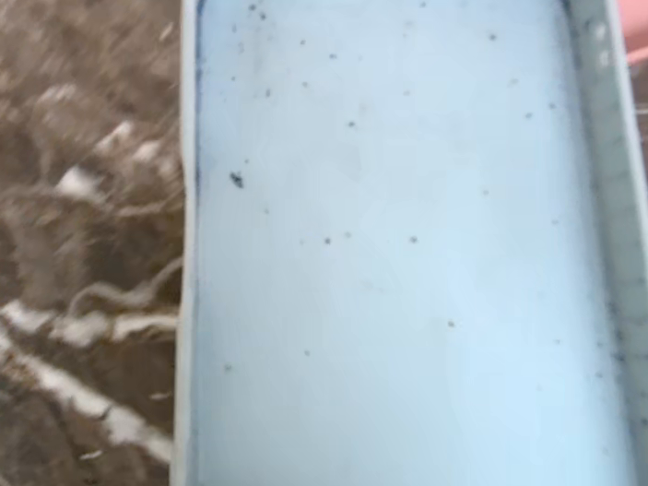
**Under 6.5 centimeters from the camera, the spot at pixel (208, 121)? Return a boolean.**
False

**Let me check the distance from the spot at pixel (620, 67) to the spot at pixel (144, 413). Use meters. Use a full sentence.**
Between the spot at pixel (620, 67) and the spot at pixel (144, 413), the distance is 0.126 meters.

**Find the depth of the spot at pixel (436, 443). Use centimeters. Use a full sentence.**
The z-distance from the camera to the spot at pixel (436, 443) is 13.1 centimeters.

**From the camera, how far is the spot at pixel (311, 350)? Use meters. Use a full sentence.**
The spot at pixel (311, 350) has a depth from the camera of 0.128 meters.

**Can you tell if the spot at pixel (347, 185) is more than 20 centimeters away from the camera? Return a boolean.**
False

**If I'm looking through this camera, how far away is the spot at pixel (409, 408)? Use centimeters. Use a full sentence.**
The distance from the camera to the spot at pixel (409, 408) is 13.1 centimeters.

